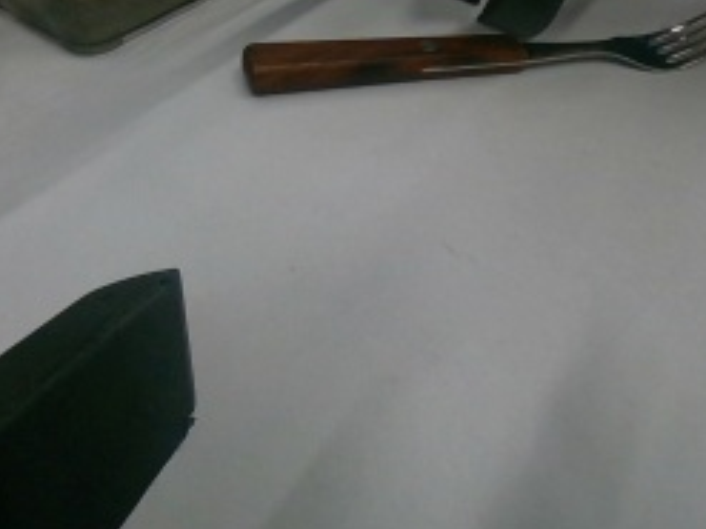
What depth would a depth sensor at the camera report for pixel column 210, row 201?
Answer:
The depth is 174 millimetres.
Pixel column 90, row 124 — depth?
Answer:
I'd say 190 millimetres.
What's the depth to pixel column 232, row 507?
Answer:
125 millimetres.
